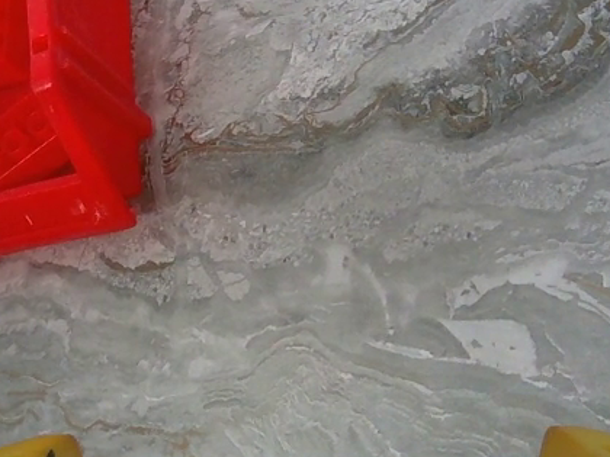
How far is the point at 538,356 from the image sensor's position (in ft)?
0.678

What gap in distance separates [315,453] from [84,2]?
0.706ft

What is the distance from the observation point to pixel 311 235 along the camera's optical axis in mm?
244

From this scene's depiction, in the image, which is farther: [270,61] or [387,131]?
[270,61]

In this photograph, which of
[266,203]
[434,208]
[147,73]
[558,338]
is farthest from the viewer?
[147,73]

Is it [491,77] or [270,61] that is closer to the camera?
[491,77]

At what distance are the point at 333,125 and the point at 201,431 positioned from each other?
14.4cm

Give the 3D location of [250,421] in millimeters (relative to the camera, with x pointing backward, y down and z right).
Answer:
(-230, 79, -22)

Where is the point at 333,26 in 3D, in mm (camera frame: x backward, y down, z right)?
(-268, -95, 13)

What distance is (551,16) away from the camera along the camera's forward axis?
0.784 ft

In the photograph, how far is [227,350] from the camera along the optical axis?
0.241 metres

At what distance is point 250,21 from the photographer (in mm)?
282

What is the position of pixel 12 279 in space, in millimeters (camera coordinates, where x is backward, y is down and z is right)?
(-283, 26, -147)

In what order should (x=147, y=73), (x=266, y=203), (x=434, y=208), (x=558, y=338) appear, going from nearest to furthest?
(x=558, y=338), (x=434, y=208), (x=266, y=203), (x=147, y=73)

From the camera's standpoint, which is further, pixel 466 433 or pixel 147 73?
pixel 147 73

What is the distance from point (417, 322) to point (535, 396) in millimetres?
50

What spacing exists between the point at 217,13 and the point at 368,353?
18.5 centimetres

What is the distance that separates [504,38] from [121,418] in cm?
23.4

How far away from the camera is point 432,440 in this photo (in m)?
0.209

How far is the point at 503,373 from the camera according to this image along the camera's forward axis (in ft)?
0.683

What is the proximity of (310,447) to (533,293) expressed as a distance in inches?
4.13

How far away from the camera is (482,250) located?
22.2 centimetres

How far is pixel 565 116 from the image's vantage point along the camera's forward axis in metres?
0.226
